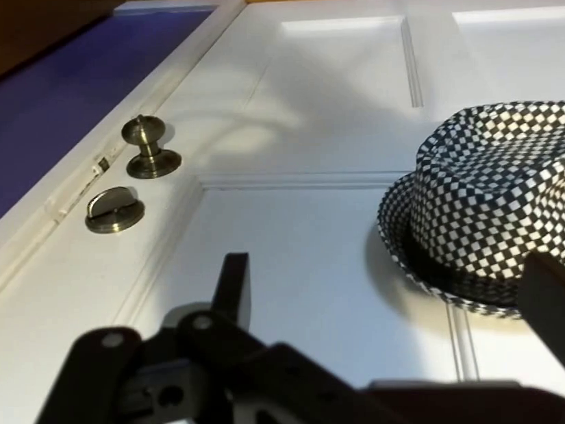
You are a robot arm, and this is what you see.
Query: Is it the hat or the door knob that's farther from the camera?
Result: the door knob
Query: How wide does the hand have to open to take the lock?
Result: 6.1 centimetres
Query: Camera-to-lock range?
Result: 54.1 centimetres
